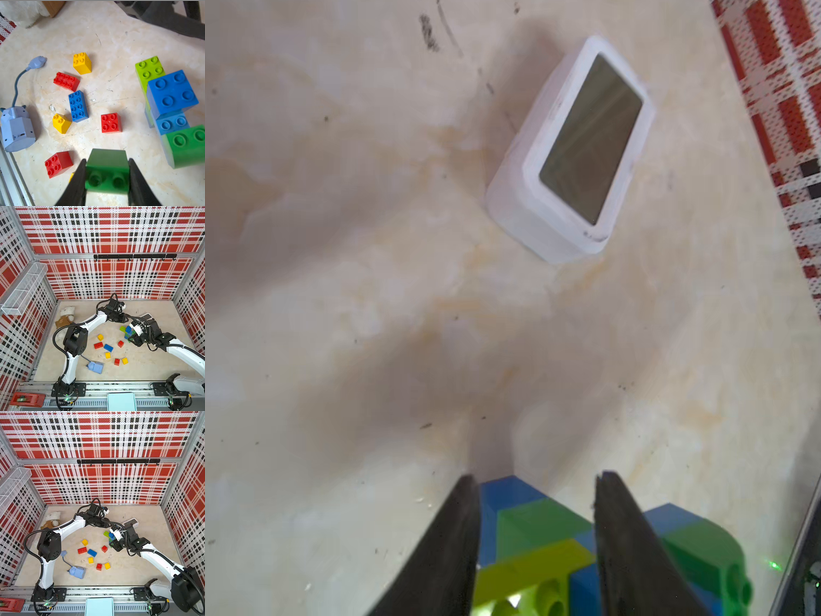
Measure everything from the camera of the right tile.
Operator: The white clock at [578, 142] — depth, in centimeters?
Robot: 22.4 cm or so.
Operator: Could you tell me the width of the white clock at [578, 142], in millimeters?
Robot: Approximately 78 mm.
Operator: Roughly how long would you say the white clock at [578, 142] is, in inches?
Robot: 5.6 in, roughly.
